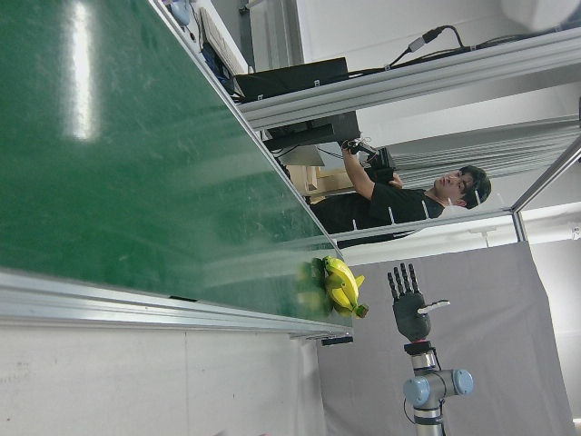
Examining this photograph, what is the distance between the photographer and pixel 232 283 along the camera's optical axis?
17.85 inches

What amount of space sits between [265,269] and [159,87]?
0.303 metres

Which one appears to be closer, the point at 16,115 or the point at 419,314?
the point at 16,115

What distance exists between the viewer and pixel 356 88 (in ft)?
2.469

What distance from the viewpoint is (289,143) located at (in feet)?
4.680

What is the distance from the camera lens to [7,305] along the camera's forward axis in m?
0.185

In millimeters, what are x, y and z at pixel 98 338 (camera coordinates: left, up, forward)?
(244, -152, 529)

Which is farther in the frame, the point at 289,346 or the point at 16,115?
the point at 289,346

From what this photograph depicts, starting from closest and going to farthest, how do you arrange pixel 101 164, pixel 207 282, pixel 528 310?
pixel 101 164
pixel 207 282
pixel 528 310

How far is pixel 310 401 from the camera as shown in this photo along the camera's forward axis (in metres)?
1.568

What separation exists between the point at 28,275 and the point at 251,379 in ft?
2.938

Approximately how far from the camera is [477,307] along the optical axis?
1694 mm

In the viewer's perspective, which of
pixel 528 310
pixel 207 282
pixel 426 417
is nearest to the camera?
pixel 207 282

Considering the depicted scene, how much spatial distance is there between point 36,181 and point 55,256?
0.039 metres

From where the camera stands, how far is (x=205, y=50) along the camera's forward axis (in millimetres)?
1275

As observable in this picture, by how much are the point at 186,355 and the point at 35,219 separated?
0.586 metres

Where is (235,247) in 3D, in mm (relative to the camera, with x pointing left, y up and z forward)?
(64, -34, 480)

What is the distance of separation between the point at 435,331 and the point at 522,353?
0.325 metres

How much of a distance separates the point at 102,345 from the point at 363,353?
55.29 inches

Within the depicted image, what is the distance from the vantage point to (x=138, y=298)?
28.0 cm

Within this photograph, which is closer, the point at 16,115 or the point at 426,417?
the point at 16,115

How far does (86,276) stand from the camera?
23.5 cm

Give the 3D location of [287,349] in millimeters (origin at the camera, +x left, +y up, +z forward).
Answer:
(14, -429, 1370)
